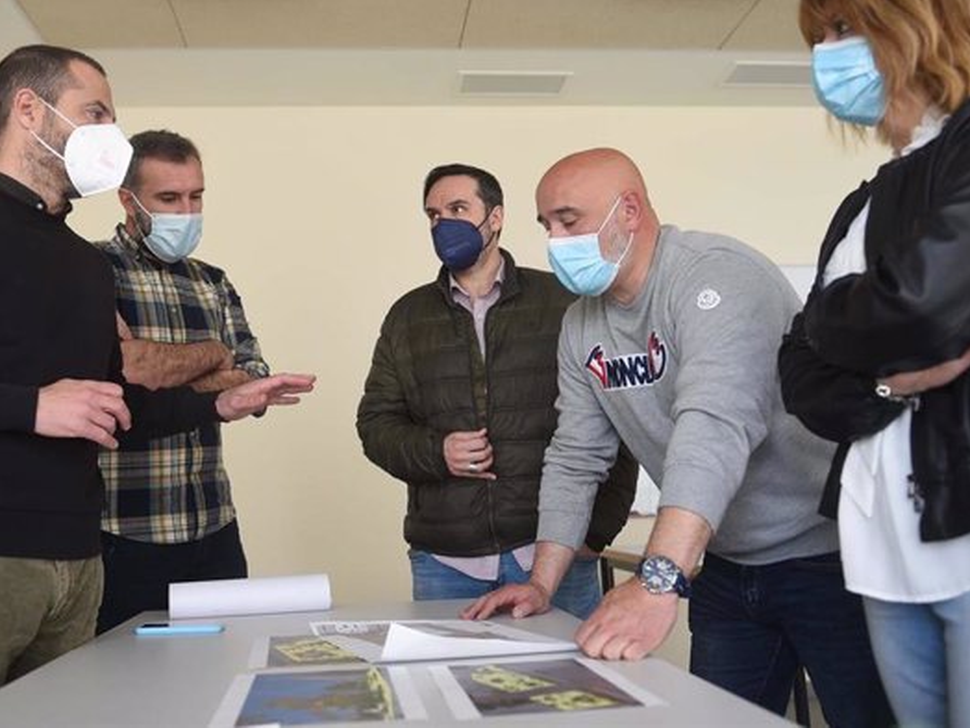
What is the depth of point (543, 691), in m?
1.06
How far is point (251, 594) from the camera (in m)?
1.77
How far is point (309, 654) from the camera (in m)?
1.33
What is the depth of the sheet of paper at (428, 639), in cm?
127.7
